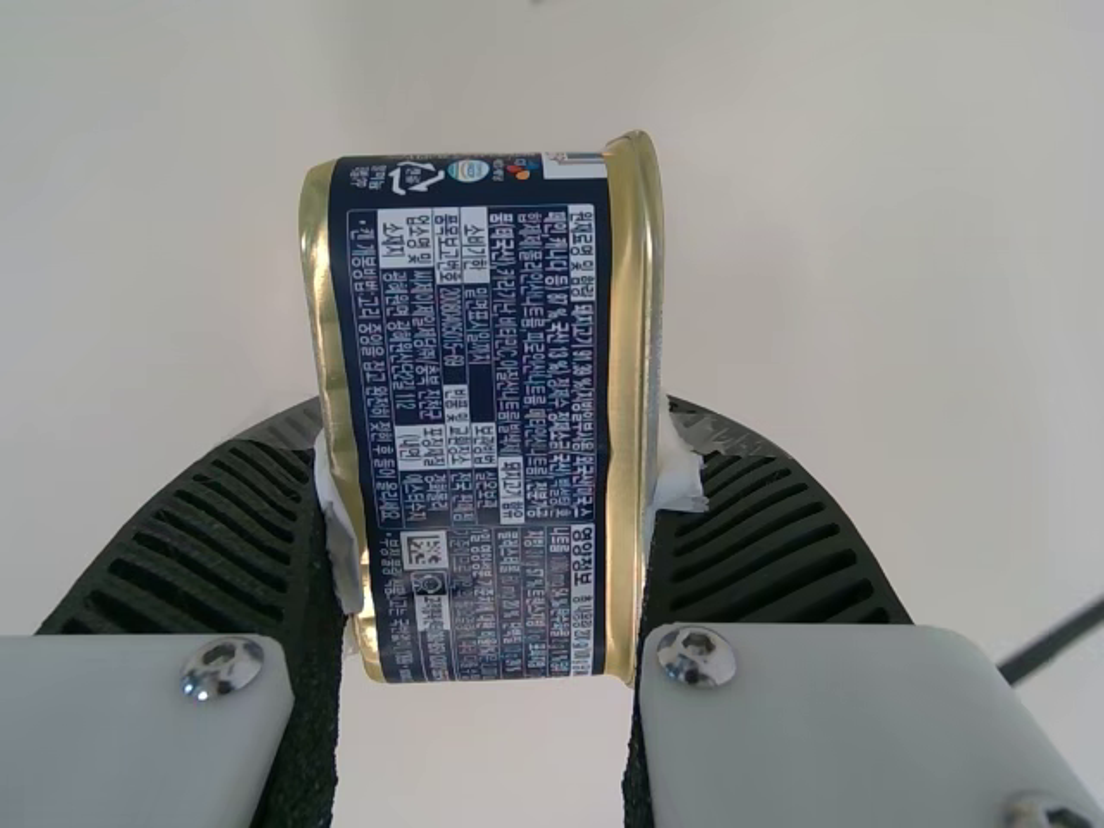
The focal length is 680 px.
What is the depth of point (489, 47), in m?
0.193
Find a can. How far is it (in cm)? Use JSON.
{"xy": [485, 288], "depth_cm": 8.7}
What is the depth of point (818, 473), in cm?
27.0
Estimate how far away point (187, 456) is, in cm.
20.3
